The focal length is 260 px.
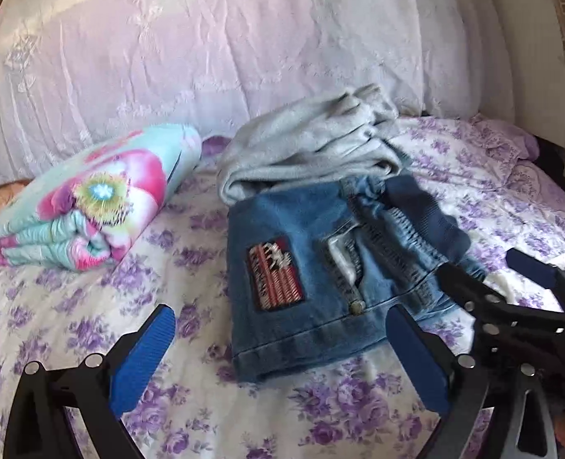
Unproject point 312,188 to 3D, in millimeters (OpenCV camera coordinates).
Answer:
(31, -42, 259)

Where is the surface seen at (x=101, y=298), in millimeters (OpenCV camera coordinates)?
(-201, 76, 225)

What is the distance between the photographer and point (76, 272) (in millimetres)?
268

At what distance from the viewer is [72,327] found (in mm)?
185

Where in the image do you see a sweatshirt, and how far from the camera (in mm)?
[306, 150], 282 mm

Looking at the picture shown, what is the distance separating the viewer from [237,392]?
0.528 ft

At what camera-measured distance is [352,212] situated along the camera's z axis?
9.22 inches

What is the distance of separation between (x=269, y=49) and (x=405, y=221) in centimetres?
54.6

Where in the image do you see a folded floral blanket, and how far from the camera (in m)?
[90, 209], 0.255 m

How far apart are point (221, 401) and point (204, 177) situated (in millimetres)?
475

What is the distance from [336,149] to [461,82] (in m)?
0.61

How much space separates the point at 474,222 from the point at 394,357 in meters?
0.31

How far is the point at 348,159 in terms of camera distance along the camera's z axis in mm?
285

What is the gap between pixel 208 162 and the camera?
0.60 meters

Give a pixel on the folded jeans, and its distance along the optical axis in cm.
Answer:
(315, 263), 19.9 cm

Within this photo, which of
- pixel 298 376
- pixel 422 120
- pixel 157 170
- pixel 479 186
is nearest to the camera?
pixel 298 376

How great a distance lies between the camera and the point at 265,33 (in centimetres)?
48.8

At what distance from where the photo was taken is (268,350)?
0.16m

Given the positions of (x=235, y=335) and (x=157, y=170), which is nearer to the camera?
(x=235, y=335)

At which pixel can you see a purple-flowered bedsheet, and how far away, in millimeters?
(239, 440), 127 millimeters

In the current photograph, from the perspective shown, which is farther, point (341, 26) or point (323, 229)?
point (341, 26)

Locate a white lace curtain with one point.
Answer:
(198, 47)
